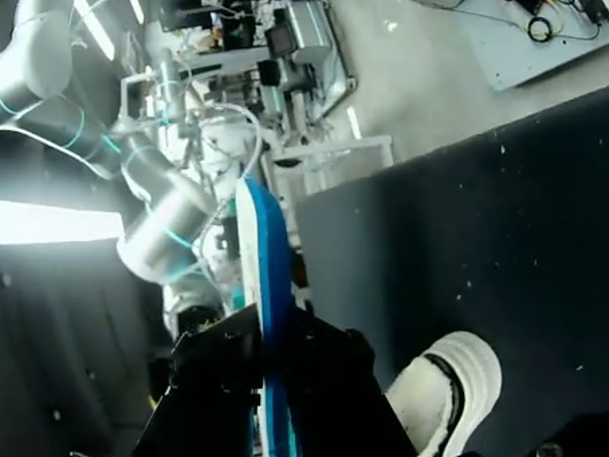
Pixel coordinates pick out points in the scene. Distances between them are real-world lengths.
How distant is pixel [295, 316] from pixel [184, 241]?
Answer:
I'd say 35.6 centimetres.
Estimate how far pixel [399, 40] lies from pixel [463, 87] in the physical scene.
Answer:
Roughly 46.4 centimetres in a straight line.
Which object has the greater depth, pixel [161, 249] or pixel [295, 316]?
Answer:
Pixel [161, 249] is further.
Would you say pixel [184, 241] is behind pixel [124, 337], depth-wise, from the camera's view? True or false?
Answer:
False.
